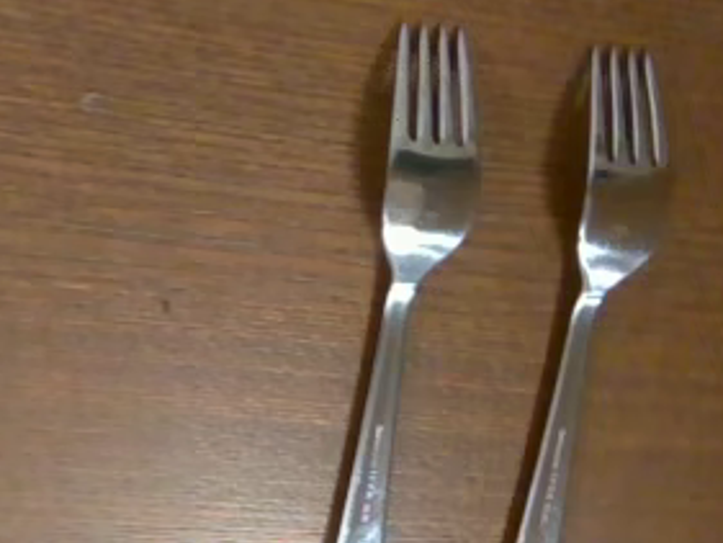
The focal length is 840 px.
(1) From where the camera sits, does pixel (52, 212) lie nearer than pixel (598, 63)? Answer yes or no.
Solution: Yes
(2) Estimate the true distance between pixel (526, 101) and pixel (598, 63). Roughly is fine.
Solution: 22 millimeters
(3) What's the distance to pixel (559, 9) from the camera position? Roughly is fine.
Solution: 258 millimeters
(4) what is distance between pixel (405, 39) and pixel (531, 214)
Roughly is fine.
Solution: 65 millimeters
(5) need distance pixel (572, 317) to pixel (52, 212)
Roughly is fine.
Solution: 158 millimeters
(6) How much distance separates the camera from pixel (526, 101)? Roughly is fine.
Solution: 258 millimeters
(7) Depth of pixel (405, 39) from the viewer? Roughly is fine.
Solution: 240 millimeters
